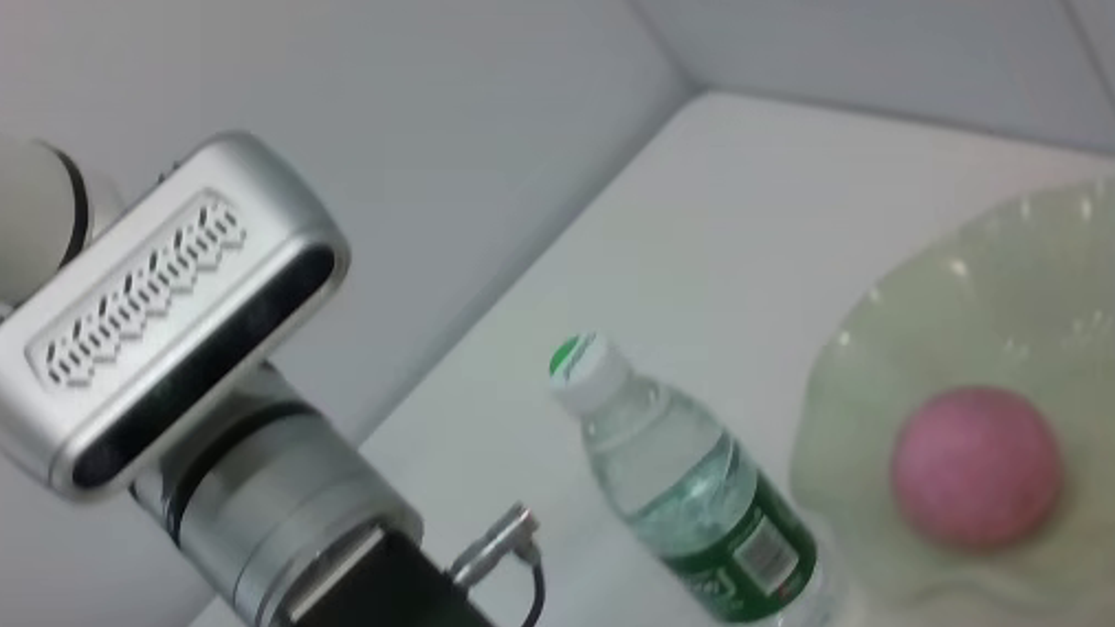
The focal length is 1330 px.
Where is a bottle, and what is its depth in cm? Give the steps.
Location: (691, 511)
Edges: (636, 537), (742, 444)
Size in pixels = sqrt((742 - 636)**2 + (537 - 444)**2) = 141 px
Actual size ~ 5.9 cm
Depth = focal length * actual size / size in pixels = 1330 * 5.9 / 141 = 55.7 cm
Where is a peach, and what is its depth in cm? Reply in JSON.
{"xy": [977, 469], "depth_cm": 53.3}
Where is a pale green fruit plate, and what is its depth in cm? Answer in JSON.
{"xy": [867, 403], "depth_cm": 61.1}
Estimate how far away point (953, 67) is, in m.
0.72
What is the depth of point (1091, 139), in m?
0.68
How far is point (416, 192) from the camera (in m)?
0.94
